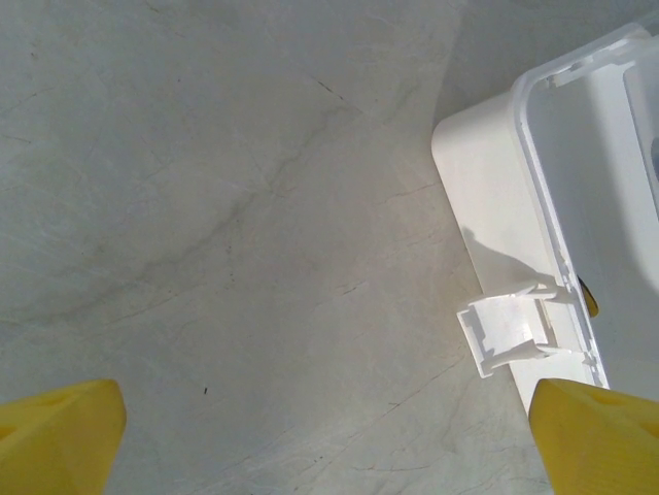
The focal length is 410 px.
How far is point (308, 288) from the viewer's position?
0.220 m

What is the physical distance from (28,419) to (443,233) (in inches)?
9.40

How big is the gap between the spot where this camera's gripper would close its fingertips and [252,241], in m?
0.124

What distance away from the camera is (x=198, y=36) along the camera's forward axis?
19.3cm

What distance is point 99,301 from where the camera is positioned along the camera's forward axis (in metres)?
0.173

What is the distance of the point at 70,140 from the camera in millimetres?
168

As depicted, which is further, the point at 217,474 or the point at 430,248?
the point at 430,248

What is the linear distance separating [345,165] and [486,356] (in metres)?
0.144

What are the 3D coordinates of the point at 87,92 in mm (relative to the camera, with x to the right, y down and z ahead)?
(-101, -67, 171)

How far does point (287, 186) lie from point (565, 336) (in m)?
0.175

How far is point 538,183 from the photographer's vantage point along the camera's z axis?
20.0 centimetres

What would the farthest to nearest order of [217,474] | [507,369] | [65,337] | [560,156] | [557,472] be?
1. [560,156]
2. [507,369]
3. [217,474]
4. [65,337]
5. [557,472]

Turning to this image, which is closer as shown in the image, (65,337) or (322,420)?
(65,337)

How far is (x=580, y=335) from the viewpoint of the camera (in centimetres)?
21.7

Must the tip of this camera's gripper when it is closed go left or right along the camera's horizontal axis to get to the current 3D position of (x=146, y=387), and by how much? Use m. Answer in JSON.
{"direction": "left", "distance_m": 0.081}

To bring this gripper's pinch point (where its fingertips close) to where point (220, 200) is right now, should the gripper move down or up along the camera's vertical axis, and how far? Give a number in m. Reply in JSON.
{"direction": "up", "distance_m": 0.059}

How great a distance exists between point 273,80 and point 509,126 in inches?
4.78

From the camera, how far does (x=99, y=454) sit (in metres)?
0.085

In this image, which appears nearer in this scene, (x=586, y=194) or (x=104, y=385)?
(x=104, y=385)

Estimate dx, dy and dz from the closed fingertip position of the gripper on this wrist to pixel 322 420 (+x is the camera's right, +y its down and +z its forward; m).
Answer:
(-0.001, 0.060, 0.131)

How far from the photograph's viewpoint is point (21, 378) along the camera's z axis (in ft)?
0.523

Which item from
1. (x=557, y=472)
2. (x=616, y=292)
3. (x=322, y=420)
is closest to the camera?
(x=557, y=472)

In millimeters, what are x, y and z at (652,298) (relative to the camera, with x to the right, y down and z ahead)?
(264, 40, 321)

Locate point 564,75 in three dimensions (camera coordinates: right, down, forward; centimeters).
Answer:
(13.7, -9.8, 22.7)

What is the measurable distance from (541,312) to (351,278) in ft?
0.360

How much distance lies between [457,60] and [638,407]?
0.841 ft

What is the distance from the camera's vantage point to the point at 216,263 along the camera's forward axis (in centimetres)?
19.6
